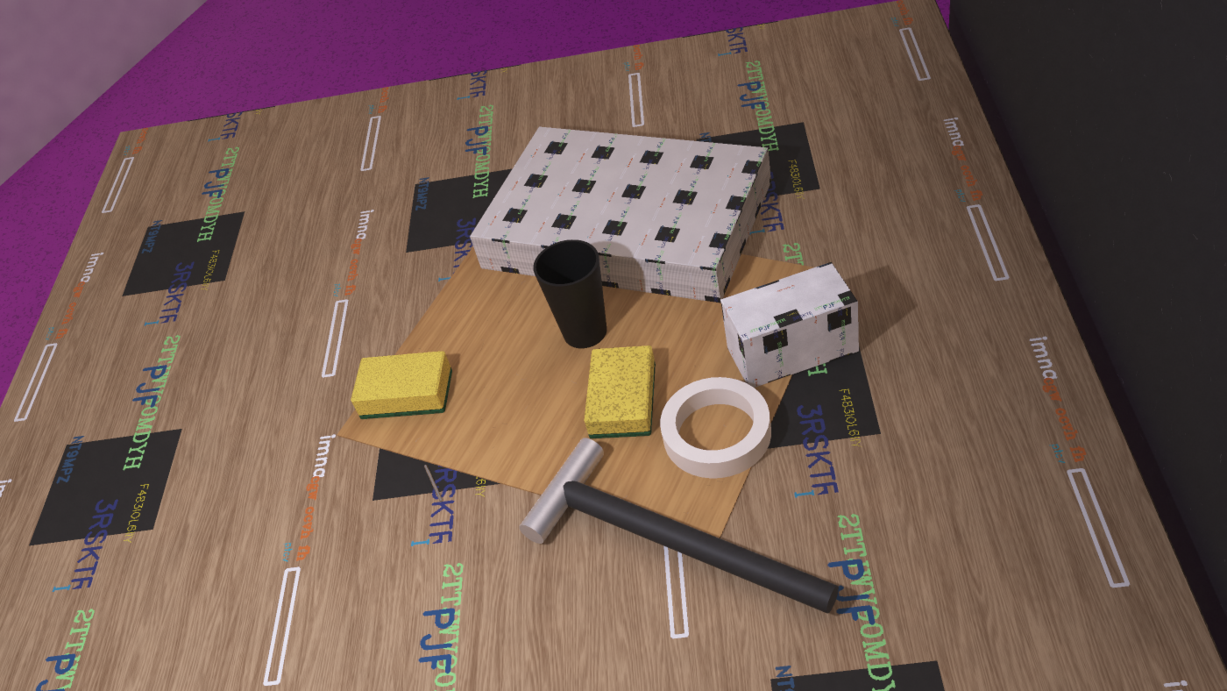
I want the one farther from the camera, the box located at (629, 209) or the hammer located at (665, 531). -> The box
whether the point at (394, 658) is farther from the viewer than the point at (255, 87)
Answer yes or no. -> No
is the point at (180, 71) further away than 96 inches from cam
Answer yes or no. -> Yes
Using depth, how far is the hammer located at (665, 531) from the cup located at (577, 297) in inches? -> 10.6 inches
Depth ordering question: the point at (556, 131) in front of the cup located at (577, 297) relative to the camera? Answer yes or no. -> No
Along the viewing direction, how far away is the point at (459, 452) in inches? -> 45.6 inches
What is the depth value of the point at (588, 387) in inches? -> 45.3 inches
